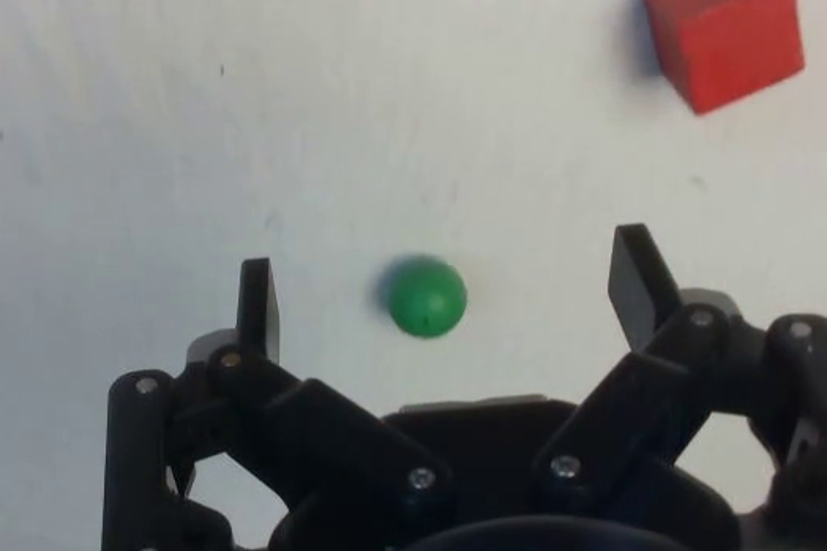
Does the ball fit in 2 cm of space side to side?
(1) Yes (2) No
2
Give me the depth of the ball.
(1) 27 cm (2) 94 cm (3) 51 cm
3
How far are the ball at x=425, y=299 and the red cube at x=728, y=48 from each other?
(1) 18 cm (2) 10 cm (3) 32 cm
1
